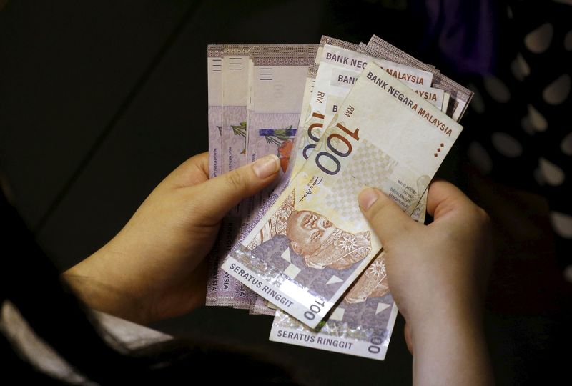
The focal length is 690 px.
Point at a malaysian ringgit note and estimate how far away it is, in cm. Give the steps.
Position in the image: (332, 190)
Endpoints: (267, 299), (417, 96)
Size in pixels = √((417 − 267)² + (299 − 96)²) = 252 px
Physical size ≈ 14.0 cm
Distance from the camera = focal length × physical size / size in pixels = 690 × 14.0 / 252 = 38.3 cm
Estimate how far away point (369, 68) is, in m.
0.377
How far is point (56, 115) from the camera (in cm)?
48.8
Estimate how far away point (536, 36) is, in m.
0.402
